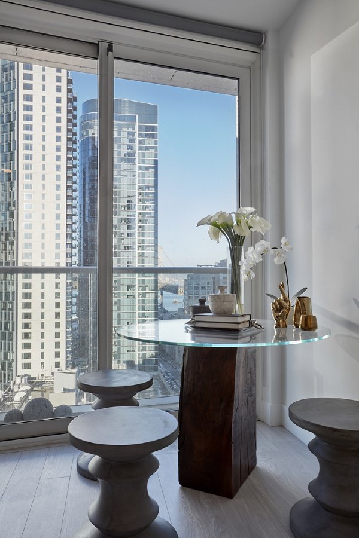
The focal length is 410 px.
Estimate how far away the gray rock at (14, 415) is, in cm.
232.0
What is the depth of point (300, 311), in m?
1.885
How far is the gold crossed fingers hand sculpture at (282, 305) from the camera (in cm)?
193.6
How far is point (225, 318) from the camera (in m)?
1.728
